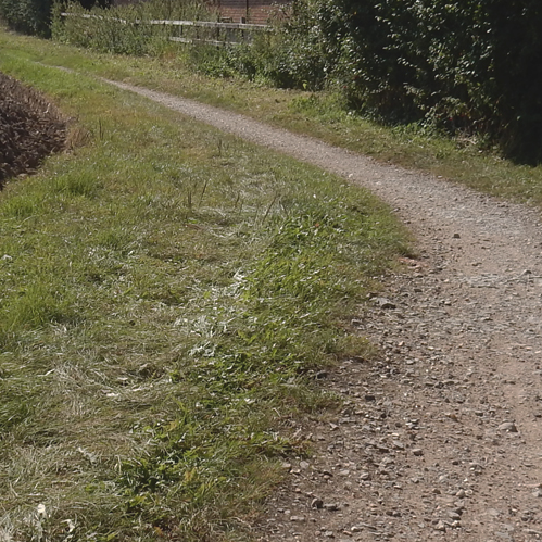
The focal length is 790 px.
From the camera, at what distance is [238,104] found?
50.0 ft

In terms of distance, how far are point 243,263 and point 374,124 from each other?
22.4ft

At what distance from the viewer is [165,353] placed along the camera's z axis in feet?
16.4

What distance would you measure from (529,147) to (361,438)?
7.14 m

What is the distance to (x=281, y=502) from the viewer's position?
3841mm

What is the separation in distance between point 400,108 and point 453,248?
19.5 ft

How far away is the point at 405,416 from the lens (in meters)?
4.66

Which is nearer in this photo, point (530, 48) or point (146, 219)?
point (146, 219)

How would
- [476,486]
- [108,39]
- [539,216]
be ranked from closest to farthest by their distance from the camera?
1. [476,486]
2. [539,216]
3. [108,39]

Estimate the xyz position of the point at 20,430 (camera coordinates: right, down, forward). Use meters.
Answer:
(-1.31, 0.83, 4.07)

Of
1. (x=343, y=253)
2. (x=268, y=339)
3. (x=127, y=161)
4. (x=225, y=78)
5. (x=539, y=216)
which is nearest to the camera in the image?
(x=268, y=339)

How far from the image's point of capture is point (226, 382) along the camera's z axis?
4789 millimetres

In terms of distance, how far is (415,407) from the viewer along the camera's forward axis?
187 inches

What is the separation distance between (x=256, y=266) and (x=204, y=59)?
1402cm

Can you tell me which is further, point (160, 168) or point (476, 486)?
point (160, 168)

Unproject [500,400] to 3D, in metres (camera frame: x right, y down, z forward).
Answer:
(1.34, 0.75, 4.83)

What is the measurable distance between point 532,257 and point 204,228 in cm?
298

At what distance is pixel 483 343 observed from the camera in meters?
5.57

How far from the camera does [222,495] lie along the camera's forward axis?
3.76 m

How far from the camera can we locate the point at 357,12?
1302 centimetres

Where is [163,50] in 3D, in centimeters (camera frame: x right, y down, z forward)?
(-306, -629, 2183)

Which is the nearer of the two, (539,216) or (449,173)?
(539,216)

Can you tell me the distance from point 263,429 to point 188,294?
1.84 meters
